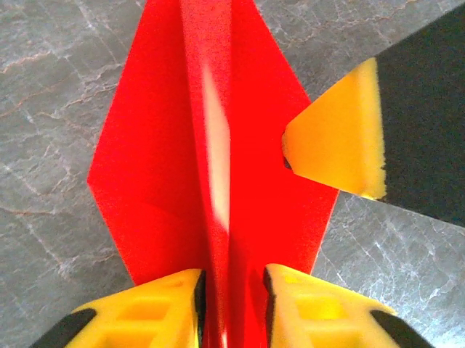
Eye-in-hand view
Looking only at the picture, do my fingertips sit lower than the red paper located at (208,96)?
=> yes
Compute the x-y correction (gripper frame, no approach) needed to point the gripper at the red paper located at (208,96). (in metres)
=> left by 0.009, then up by 0.052
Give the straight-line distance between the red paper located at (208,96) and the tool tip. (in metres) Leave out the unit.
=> 0.067
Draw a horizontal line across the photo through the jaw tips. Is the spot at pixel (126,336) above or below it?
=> below
